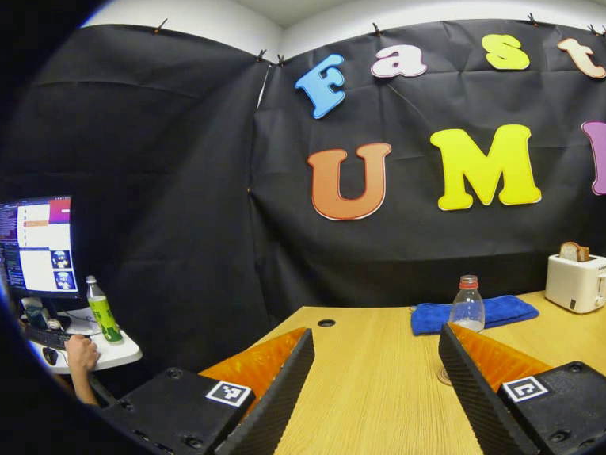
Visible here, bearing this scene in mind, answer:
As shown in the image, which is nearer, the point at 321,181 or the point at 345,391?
the point at 345,391

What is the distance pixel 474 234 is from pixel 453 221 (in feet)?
0.244

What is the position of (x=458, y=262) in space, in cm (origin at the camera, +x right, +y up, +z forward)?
(43.0, -11.8, 60.1)

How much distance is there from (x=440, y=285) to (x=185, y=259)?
78.4cm

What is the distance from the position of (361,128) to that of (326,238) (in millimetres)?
440

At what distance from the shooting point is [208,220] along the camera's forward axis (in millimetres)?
793

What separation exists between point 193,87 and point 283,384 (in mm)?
1052

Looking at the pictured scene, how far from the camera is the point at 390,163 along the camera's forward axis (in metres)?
0.718

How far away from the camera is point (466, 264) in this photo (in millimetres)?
589

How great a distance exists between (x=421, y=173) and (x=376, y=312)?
0.495m

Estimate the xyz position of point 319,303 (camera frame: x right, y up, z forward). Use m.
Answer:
(0.047, -0.299, 0.845)

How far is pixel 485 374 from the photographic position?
6.9 cm

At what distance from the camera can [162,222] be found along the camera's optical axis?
70.3cm

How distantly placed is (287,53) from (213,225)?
3.482ft

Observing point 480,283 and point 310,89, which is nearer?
point 480,283

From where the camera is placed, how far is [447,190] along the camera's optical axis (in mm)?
623

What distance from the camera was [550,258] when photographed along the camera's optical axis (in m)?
0.444

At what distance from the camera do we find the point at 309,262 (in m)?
0.839

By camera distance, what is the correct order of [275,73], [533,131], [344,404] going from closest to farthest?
[344,404] < [533,131] < [275,73]

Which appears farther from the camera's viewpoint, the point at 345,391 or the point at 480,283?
the point at 480,283

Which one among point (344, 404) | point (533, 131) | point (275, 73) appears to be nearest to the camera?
point (344, 404)

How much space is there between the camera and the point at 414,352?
0.411 meters

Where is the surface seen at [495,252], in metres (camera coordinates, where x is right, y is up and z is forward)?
(0.528, -0.085, 0.546)
